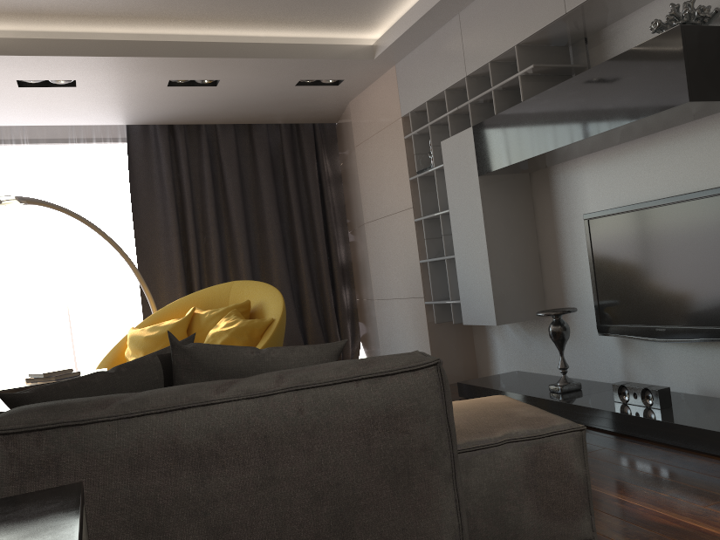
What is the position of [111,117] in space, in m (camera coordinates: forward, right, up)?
(6.79, -2.06, 1.28)

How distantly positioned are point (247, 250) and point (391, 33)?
2955 millimetres

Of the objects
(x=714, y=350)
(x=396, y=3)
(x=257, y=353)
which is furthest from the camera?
(x=396, y=3)

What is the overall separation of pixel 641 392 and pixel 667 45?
5.32 ft

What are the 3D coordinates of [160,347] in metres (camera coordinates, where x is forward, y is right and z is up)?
(5.71, -1.41, -0.55)

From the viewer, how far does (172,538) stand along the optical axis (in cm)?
170

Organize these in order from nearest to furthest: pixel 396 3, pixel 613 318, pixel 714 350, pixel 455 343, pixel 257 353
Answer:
pixel 257 353
pixel 714 350
pixel 613 318
pixel 396 3
pixel 455 343

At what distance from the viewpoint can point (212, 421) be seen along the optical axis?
5.80ft

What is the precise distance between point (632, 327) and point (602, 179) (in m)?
0.89

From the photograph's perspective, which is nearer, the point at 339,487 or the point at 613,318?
the point at 339,487

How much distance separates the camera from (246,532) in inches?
67.8

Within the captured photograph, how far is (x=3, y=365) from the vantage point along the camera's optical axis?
23.3 ft

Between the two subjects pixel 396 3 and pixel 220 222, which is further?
pixel 220 222

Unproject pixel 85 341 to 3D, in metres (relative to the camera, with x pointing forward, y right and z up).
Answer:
(7.35, -2.45, -0.65)

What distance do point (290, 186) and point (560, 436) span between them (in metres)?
5.88

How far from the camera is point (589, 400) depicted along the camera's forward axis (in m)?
3.93

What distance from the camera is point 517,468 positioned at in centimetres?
216

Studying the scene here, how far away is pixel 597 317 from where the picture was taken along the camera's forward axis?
13.7 feet

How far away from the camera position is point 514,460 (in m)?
2.17

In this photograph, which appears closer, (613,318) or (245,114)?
(613,318)

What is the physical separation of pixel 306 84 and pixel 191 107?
3.46ft

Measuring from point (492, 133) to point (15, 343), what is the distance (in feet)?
15.5

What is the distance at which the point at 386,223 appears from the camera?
649 centimetres
